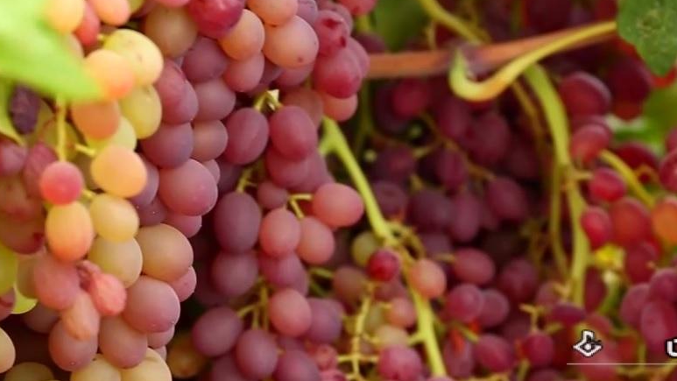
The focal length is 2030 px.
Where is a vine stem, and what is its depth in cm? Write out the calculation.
Position in the image: (384, 234)
Edges: (328, 119), (446, 374)
Apparent size = √((446 - 328)² + (374 - 119)²) = 281 px
Physical size ≈ 10.1 cm
Distance from the camera = focal length × physical size / apparent size = 2030 × 10.1 / 281 = 73.0 cm
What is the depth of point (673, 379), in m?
0.727
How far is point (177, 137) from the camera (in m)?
0.573
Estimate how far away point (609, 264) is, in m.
0.773
